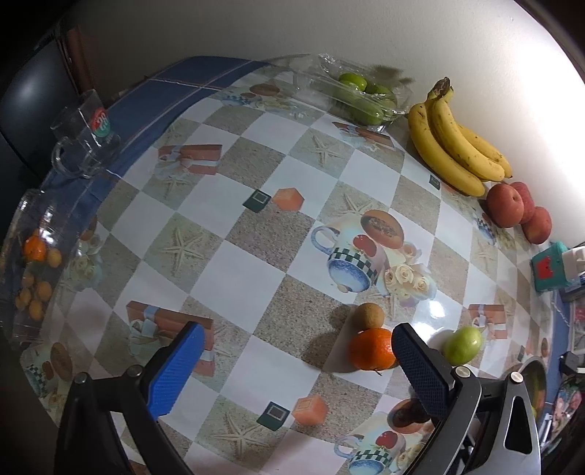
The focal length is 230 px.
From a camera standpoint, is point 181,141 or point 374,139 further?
point 374,139

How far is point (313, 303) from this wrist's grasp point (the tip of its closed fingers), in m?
0.067

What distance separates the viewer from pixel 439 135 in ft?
0.798

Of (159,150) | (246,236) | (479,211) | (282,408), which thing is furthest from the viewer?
(479,211)

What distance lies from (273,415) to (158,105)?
0.477m

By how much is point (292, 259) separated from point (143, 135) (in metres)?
0.299

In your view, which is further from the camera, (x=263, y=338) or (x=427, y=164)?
(x=427, y=164)

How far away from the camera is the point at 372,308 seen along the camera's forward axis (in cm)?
17.9

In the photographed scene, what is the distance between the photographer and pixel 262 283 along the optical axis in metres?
0.197

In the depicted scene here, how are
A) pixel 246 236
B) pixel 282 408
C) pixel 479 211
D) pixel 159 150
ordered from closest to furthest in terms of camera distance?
pixel 282 408, pixel 246 236, pixel 159 150, pixel 479 211

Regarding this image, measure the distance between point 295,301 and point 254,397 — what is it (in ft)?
0.306

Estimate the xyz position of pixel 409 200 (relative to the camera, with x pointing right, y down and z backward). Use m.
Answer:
(0.139, -0.069, -0.245)

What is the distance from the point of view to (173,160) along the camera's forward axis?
9.10 inches

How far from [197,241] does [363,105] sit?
11.13 inches

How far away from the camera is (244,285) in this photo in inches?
7.63

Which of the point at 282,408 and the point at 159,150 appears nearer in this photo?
the point at 282,408

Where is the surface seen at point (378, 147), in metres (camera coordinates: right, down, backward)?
(0.115, -0.154, -0.272)

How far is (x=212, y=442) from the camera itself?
0.456ft

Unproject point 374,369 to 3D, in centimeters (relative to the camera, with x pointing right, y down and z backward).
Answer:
(6.2, 8.9, -15.5)

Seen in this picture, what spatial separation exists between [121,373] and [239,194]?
0.736 feet

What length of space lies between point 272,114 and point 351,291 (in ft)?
0.848

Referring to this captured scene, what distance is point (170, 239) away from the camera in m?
0.199

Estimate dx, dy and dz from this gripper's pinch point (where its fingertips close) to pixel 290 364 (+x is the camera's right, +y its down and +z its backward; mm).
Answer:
(-5, 56, -45)

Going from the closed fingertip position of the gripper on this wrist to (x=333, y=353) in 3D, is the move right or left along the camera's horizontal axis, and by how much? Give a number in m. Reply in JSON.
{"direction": "right", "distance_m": 0.033}

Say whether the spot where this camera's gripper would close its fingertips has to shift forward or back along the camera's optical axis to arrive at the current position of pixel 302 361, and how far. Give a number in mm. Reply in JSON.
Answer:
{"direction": "forward", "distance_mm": 46}

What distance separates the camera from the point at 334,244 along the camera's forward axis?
0.707 feet

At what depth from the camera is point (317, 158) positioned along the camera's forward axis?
24.9cm
